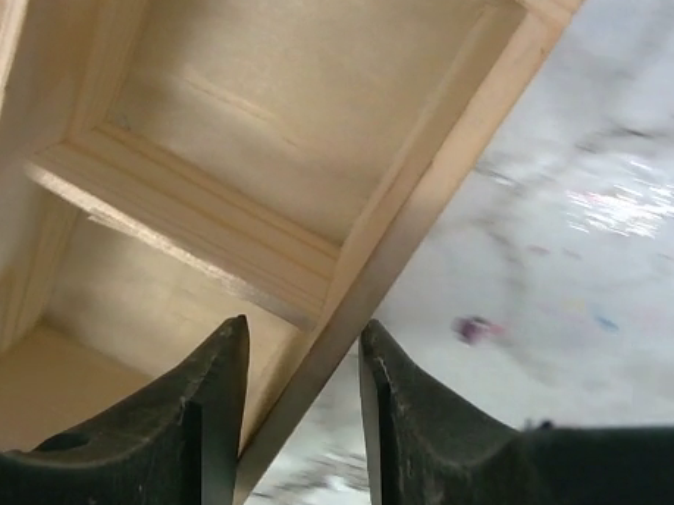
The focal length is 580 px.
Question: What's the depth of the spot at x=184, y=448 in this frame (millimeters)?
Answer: Roughly 78mm.

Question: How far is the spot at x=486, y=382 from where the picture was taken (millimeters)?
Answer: Depth: 175mm.

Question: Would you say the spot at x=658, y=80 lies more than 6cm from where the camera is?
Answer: Yes

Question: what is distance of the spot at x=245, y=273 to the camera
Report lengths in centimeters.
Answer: It's roughly 12.8cm from the lens.

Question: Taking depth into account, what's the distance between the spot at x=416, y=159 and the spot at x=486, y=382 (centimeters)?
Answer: About 7.7cm, straight-line.

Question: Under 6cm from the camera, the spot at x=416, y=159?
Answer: No

